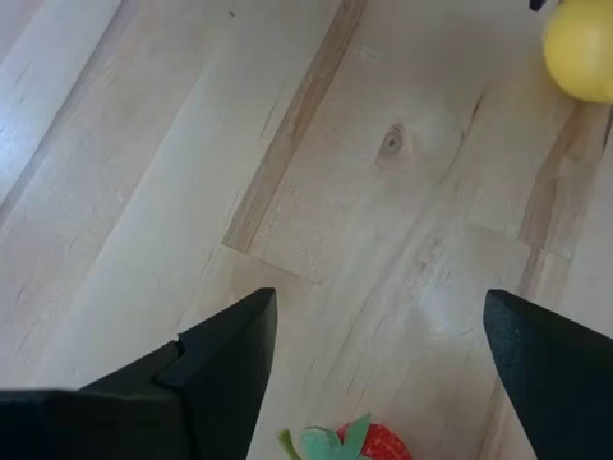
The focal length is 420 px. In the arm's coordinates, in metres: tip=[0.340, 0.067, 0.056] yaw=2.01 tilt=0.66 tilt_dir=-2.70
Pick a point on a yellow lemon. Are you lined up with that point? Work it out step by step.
Yellow lemon: pixel (608, 49)
Where the gripper would land if it went straight down: (371, 327)
Error right in the image ≈ 0.085 m
Error up in the image ≈ 0.095 m
Image right, in the arm's axes = (cos(yaw), sin(yaw)) = (cos(2.01), sin(2.01)) = (-0.425, 0.905)
Image up, in the arm's axes = (-sin(yaw), cos(yaw)) = (-0.905, -0.425)
Move = error right * image right + error up * image up = 0.085 * (-0.425, 0.905) + 0.095 * (-0.905, -0.425) = (-0.122, 0.037) m
Goal = tip + move = (0.340, 0.067) + (-0.122, 0.037) = (0.218, 0.104) m
Length of the move = sqrt((-0.122)^2 + 0.037^2) = 0.127 m
Lined up (within 0.02 m)? 0.127 >= 0.02, so no
